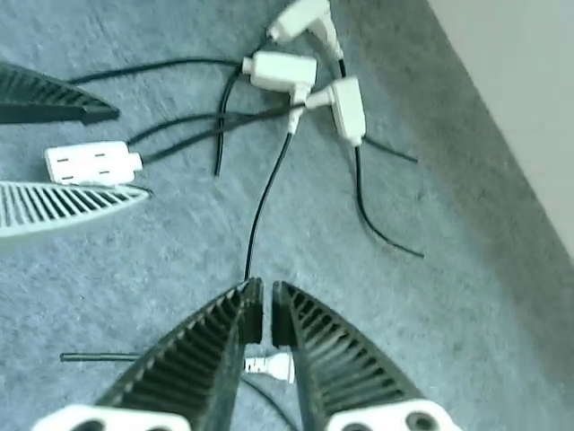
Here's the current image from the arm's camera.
In this picture, how far from the camera is pixel (105, 373) in inches? A rough figure will do. Digits only.
11
Need depth of pixel (310, 63) from the camera. Answer in inches. A rough figure will do. Digits only.
12
Is pixel (268, 106) or pixel (126, 336) the nearer one?
pixel (126, 336)
Tell me how far into the scene pixel (183, 260) sits, measured from the camera. Answer in inches. A rough figure will do. Digits only.
12
Need depth of pixel (526, 189) from the camera. Answer in inches. A rough figure will do. Digits only.
17
Less than 8 in between the lens and pixel (122, 343)? Reply YES or NO.
NO.
